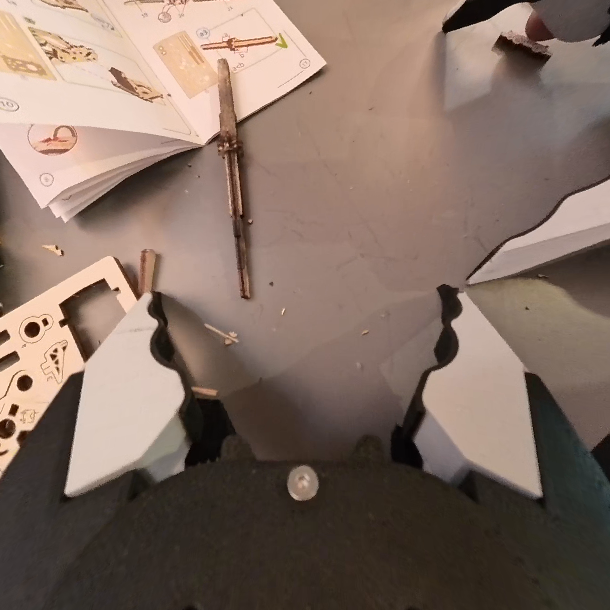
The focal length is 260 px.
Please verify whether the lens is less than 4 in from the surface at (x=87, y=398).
yes

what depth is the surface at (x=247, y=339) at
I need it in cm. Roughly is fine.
approx. 14 cm

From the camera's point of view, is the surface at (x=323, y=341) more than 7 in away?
no

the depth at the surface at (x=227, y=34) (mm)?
approx. 156 mm

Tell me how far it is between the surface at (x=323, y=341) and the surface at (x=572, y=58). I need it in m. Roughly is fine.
approx. 0.23 m

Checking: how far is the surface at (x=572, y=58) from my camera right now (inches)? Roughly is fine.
approx. 6 in

